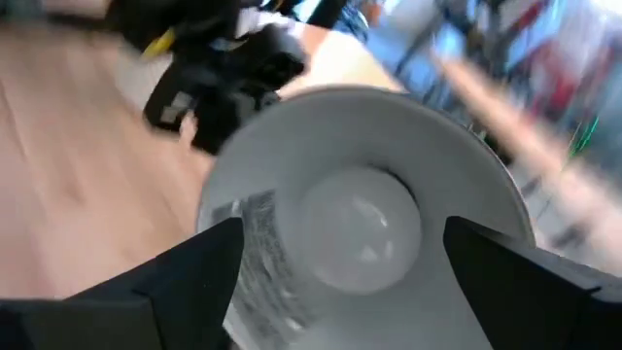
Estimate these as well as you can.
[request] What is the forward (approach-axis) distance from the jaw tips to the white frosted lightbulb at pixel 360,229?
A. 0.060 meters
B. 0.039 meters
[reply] A.
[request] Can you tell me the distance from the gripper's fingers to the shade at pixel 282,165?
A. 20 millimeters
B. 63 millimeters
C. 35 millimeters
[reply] B.
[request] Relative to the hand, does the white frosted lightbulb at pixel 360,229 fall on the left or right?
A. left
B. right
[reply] B.
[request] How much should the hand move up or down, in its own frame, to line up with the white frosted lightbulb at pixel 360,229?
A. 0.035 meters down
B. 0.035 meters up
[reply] A.
